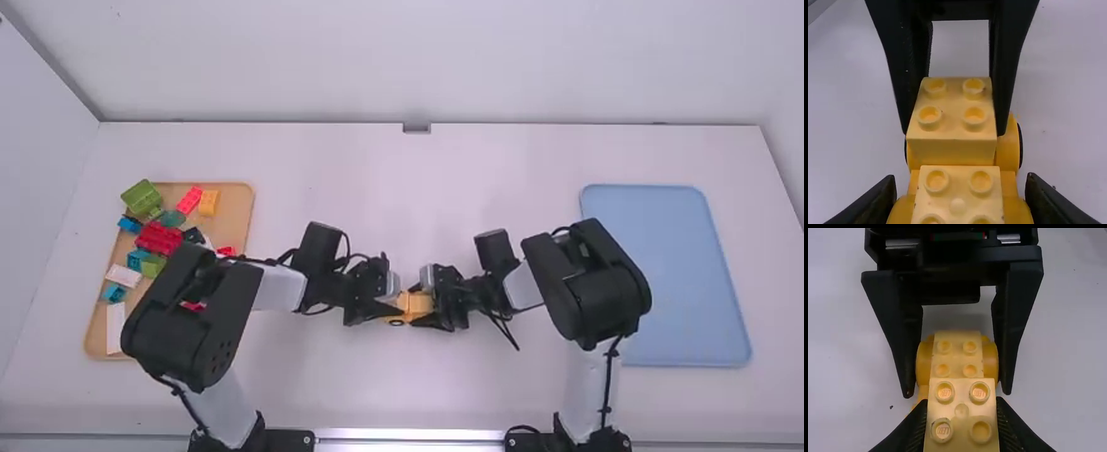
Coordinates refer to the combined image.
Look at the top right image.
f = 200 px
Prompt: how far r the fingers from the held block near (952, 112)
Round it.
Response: Roughly 0.04 metres.

